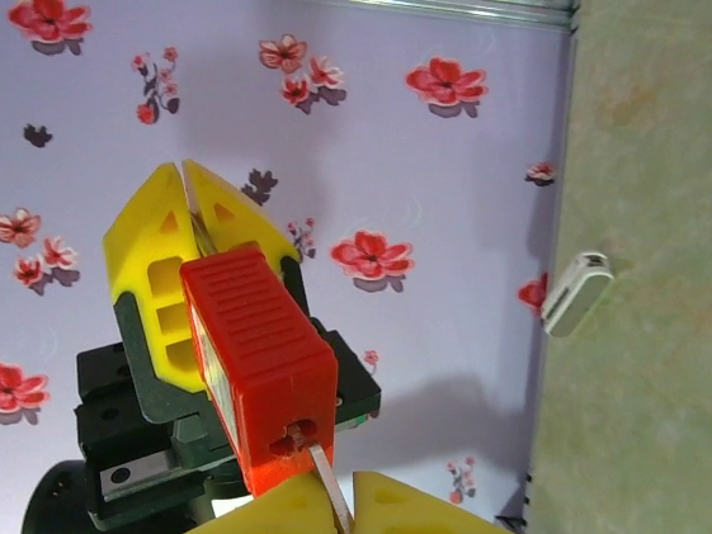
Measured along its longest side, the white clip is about 102 millimeters.
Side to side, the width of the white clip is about 44 millimeters.
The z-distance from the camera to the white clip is 497 millimeters.
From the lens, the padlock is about 85 millimeters away.
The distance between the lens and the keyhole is 91 millimeters.
